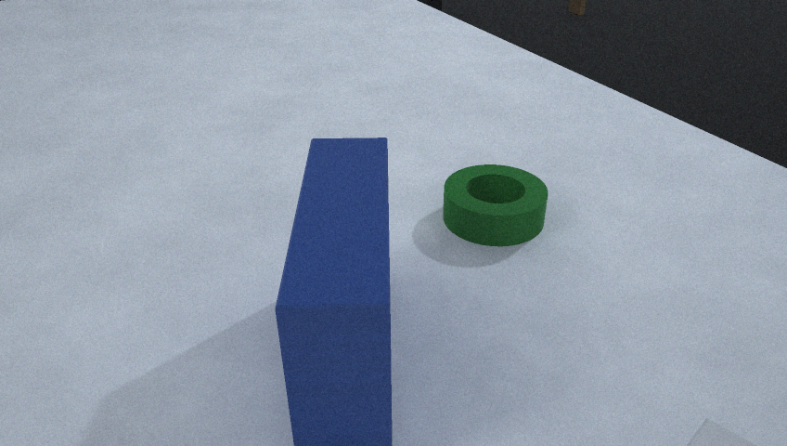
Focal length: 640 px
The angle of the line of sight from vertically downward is 57 deg.
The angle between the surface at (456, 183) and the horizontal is 0 deg.
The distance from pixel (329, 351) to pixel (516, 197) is 198 millimetres.
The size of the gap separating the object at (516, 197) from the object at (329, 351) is 49 millimetres.
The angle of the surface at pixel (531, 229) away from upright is 0 deg.
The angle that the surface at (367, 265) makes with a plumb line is 90 deg.
